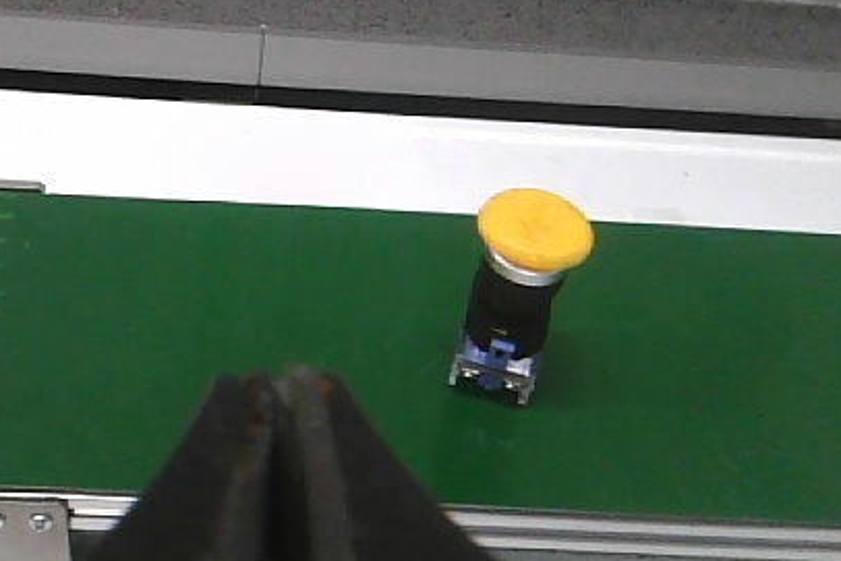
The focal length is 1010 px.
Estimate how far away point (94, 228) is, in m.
0.43
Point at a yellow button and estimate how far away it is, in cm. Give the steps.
Position in the image: (535, 228)
Edge pixels: (479, 229), (591, 229)
Size in the image = 591 − 479 = 112 px
True size ≈ 3.7 cm
Depth = focal length × true size ÷ size in the image = 1010 × 3.7 ÷ 112 = 33.4 cm
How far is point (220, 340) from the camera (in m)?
0.39
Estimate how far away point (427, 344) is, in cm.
39.6
